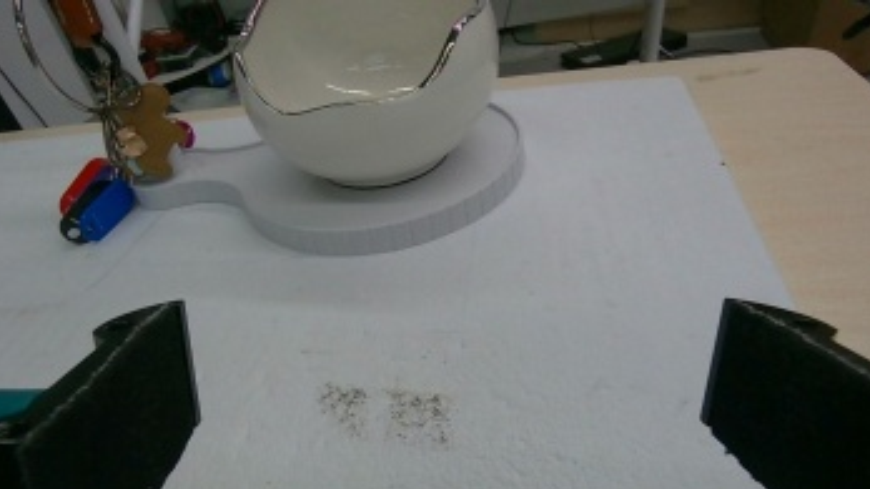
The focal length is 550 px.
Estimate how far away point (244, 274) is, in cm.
27.7
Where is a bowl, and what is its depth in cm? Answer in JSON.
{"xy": [367, 73], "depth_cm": 32.4}
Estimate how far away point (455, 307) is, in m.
0.232
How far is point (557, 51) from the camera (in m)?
2.139
